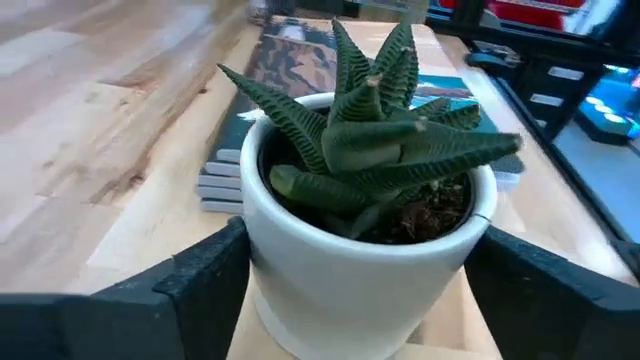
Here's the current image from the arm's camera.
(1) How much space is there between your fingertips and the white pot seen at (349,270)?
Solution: about 4 cm
